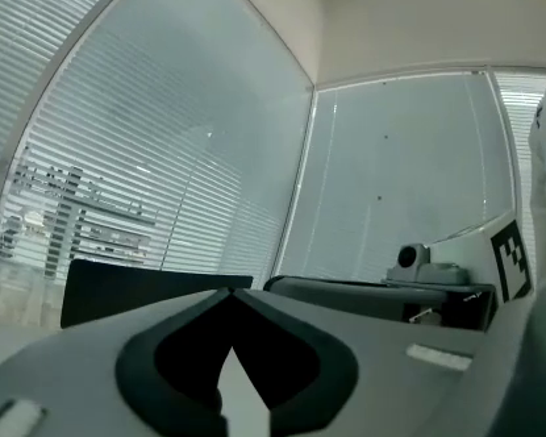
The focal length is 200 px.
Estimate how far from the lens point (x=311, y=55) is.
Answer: Somewhere near 121.7 centimeters.
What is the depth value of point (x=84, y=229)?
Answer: 39.9 centimeters.
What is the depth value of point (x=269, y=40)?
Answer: About 84.4 centimeters from the camera.
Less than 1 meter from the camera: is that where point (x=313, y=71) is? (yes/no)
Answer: no
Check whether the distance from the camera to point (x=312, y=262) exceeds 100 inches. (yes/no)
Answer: no
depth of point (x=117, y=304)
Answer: The depth is 46.5 centimeters.
